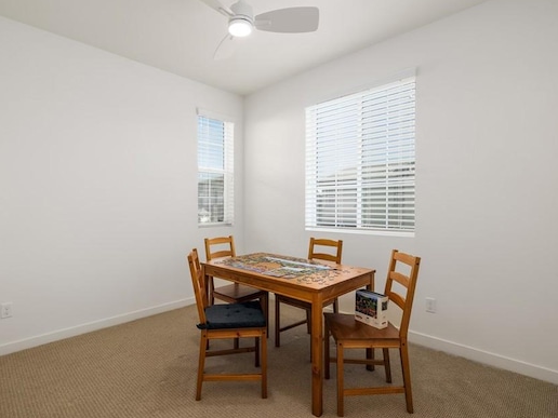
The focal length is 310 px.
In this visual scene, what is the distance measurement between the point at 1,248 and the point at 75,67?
1.69m

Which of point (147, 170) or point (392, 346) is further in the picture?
point (147, 170)

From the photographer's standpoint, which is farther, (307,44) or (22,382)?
(307,44)

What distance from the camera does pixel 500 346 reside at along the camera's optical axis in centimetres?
240

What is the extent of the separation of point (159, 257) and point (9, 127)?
70.1 inches

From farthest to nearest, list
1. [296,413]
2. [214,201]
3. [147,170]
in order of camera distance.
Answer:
[214,201], [147,170], [296,413]

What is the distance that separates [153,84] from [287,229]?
7.30ft

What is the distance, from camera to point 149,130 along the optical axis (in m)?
3.32

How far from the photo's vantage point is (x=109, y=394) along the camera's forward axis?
189cm

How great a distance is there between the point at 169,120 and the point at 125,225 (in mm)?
1270

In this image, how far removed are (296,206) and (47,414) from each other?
9.25 feet

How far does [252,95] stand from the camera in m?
4.24

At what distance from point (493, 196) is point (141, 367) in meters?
2.87

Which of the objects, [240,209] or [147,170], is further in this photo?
[240,209]

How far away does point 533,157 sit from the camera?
228 centimetres

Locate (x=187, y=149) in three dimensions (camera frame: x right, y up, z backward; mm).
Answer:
(-1097, 707, -3683)

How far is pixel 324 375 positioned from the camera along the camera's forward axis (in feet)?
7.11

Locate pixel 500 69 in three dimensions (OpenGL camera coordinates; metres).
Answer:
(1.59, 1.01, -2.40)

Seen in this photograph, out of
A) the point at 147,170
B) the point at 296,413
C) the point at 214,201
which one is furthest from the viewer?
the point at 214,201

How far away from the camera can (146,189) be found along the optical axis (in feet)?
10.8

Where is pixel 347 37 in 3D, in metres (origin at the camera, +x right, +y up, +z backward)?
(0.60, 1.54, -2.87)

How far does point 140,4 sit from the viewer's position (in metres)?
2.29

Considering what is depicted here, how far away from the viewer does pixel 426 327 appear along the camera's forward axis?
274 centimetres
